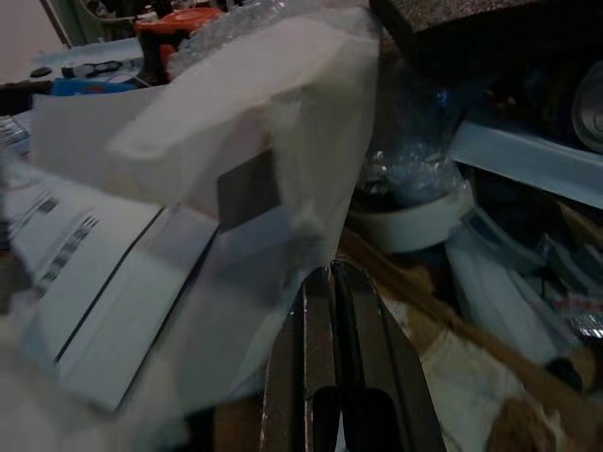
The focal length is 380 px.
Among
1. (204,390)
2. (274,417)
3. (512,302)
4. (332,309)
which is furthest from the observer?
(512,302)

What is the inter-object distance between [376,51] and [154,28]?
293mm

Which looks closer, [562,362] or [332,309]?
[332,309]

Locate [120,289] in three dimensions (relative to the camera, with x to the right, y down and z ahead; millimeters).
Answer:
(-72, 27, 152)

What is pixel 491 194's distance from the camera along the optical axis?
199mm

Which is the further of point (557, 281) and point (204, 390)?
point (557, 281)

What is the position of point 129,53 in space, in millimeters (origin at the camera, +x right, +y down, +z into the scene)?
(-241, -235, 541)

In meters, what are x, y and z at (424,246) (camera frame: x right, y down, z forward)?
(0.063, 0.013, 0.196)

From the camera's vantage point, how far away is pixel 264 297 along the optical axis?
0.479 feet

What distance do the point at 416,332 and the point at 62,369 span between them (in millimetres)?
136

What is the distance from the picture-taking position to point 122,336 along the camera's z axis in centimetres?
14.7

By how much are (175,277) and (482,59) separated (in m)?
0.153

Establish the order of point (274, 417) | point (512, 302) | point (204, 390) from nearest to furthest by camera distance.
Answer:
point (274, 417) < point (204, 390) < point (512, 302)

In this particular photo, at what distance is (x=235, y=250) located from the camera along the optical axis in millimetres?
168

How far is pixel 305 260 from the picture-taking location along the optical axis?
0.399 feet

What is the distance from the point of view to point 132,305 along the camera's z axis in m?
0.152

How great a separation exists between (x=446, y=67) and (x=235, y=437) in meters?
0.156

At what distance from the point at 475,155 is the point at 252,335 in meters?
0.136

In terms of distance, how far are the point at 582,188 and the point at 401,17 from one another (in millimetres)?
113

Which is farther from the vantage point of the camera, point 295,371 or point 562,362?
point 562,362

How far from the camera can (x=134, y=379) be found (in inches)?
5.72

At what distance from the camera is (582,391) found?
156 millimetres

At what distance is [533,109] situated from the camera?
0.628ft
